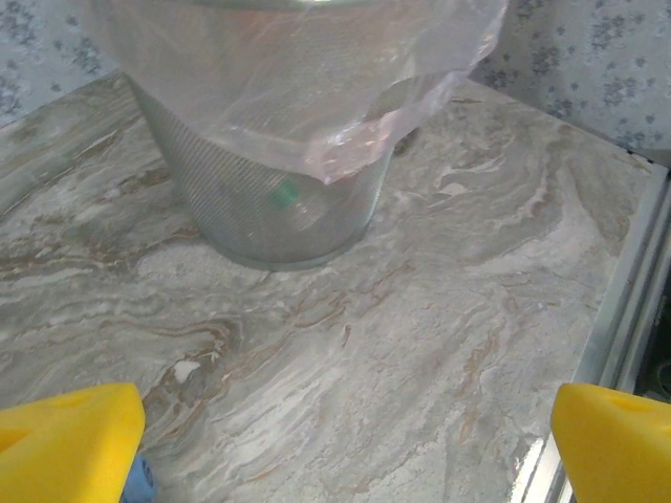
How far off is the point at x=131, y=132 from whoever took this picture in inches? No need to be exact. Just the number.
Answer: 21
how far behind the point at x=226, y=148, depth-wise, is the point at x=591, y=195 in inches? No need to be exact. Just the number.
Answer: 10
farther from camera: the point at x=622, y=168 than the point at x=464, y=265? Return a boolean.
Answer: True
So how far away from us is the point at x=619, y=312 in this picture in inches? No need to be exact. Just the number.
Answer: 17
How far off is the point at x=79, y=141 from whoever took this picture in inches? No need to be exact. Just the number.
Answer: 20
